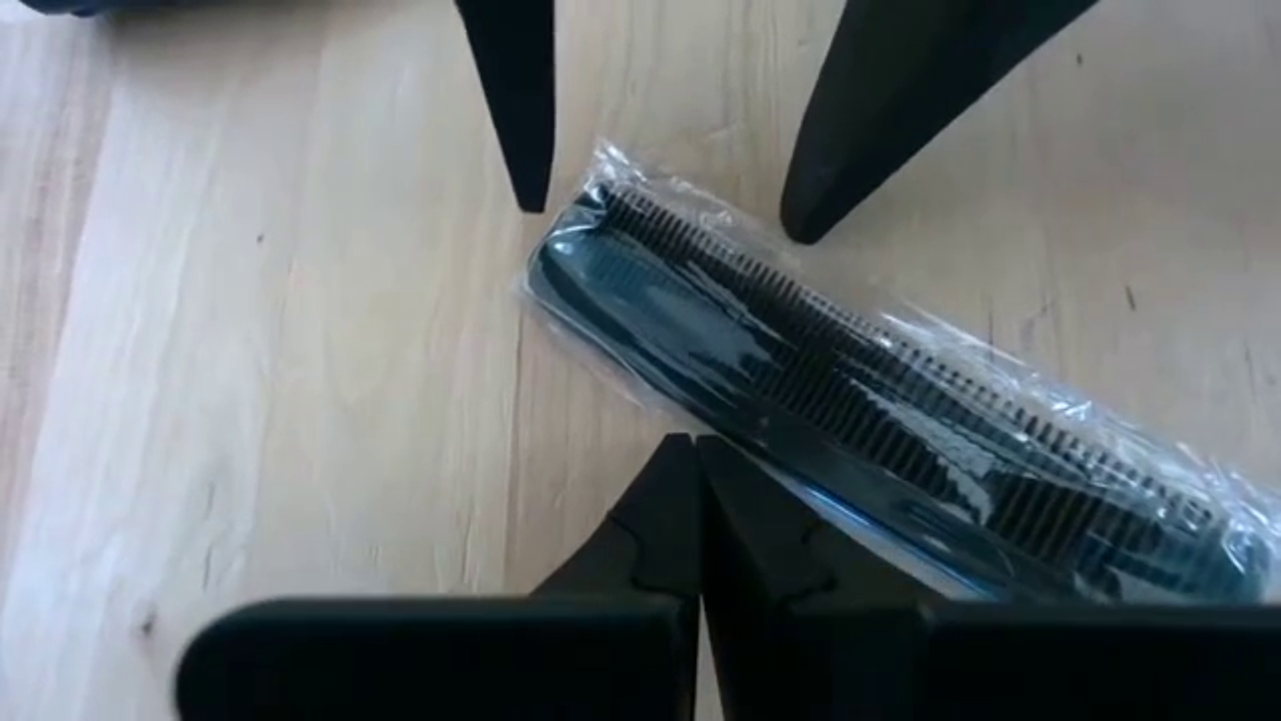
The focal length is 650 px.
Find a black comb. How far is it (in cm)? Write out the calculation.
Pixel: (1007, 499)
Edges: (850, 509), (935, 357)
Size in the image = sqrt((935 - 850)**2 + (509 - 357)**2) = 174 px
Physical size ~ 2.7 cm
Depth = focal length * physical size / size in the image = 650 * 2.7 / 174 = 10.1 cm
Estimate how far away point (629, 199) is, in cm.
11.4
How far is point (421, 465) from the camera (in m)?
0.109
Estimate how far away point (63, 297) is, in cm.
12.3
